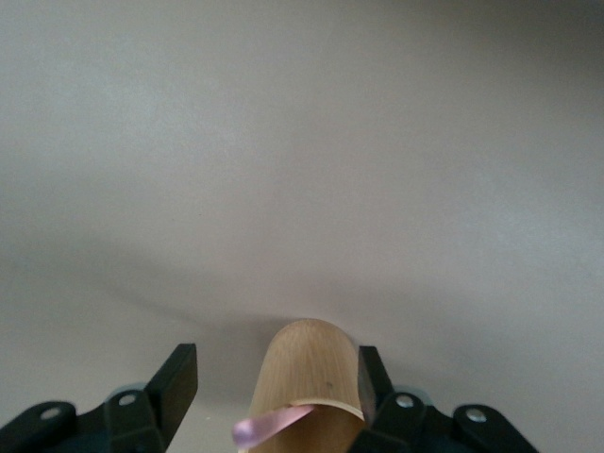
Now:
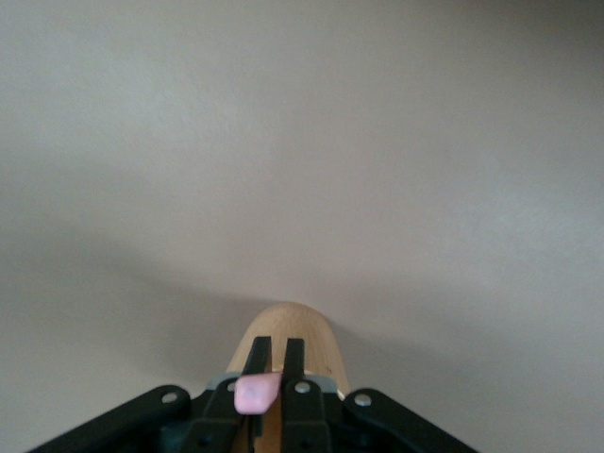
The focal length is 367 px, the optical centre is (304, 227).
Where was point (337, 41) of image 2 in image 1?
[335, 66]
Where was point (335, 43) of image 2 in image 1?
[334, 68]
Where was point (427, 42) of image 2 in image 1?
[424, 66]
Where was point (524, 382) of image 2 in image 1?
[525, 397]
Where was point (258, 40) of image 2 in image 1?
[258, 65]
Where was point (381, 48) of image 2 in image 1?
[379, 72]
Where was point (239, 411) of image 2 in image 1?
on the gripper
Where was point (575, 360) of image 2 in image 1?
[574, 373]
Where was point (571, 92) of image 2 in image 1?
[563, 113]
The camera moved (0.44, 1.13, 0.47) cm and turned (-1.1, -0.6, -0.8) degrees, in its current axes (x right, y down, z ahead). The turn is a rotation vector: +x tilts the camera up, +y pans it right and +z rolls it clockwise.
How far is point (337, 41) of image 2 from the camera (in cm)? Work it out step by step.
In image 1: (335, 66)
Lens distortion: small
Corrected for the turn = (335, 66) rotated by (1.1, 0.6, 0.8) degrees = (341, 58)
Disparity in y = 58 - 41 = 17 px
Pixels from centre = 58 - 227 = -169 px
Depth = (focal length × move down - pixels from centre × move ahead) / disparity = (367 × 1.13 - (-169) × 0.47) / 17 = (414.71 - (-79.43)) / 17 = 494.14 / 17 = 29.1 cm
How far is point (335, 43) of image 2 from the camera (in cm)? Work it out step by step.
In image 1: (334, 68)
Lens distortion: small
Corrected for the turn = (334, 68) rotated by (1.1, 0.6, 0.8) degrees = (340, 60)
Disparity in y = 60 - 43 = 17 px
Pixels from centre = 60 - 227 = -167 px
Depth = (focal length × move down - pixels from centre × move ahead) / disparity = (367 × 1.13 - (-167) × 0.47) / 17 = (414.71 - (-78.49)) / 17 = 493.2 / 17 = 29.0 cm
